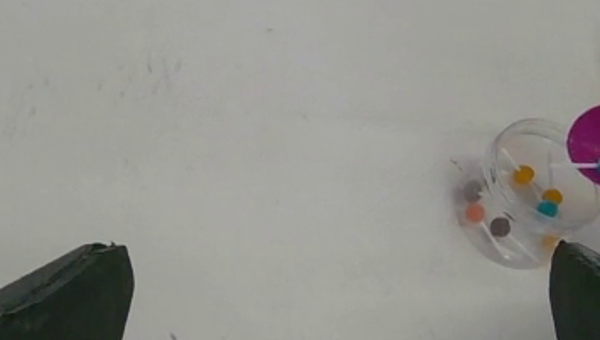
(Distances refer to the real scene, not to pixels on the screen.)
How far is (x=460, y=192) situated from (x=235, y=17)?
22.3 centimetres

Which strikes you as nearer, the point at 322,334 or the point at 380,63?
the point at 322,334

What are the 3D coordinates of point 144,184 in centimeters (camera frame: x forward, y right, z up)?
(48.3, -10.1, -0.9)

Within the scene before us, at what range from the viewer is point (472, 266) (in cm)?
48.7

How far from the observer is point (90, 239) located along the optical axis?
17.93 inches

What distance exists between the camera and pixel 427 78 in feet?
1.894

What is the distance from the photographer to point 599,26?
0.649m

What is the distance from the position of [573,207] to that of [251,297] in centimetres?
21.3

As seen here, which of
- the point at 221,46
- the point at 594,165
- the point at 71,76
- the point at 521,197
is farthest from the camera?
the point at 221,46

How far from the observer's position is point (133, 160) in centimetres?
49.2

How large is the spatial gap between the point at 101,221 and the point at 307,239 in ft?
0.426

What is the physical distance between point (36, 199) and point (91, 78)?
10.4 centimetres

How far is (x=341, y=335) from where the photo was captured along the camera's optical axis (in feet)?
1.460

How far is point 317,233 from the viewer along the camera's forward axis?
483 millimetres

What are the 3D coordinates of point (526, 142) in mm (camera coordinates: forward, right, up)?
(494, 156, 19)

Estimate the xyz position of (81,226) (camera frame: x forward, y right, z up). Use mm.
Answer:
(459, -134, -35)

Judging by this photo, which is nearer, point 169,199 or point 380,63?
point 169,199

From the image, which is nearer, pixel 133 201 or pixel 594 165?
pixel 594 165

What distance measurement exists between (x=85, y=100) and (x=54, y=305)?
1.372ft

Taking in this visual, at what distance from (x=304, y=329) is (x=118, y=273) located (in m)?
0.309

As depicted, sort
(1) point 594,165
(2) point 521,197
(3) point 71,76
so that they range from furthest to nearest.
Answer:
(3) point 71,76 > (2) point 521,197 > (1) point 594,165

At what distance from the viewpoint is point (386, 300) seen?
46.3 cm

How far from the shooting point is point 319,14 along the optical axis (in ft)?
1.959
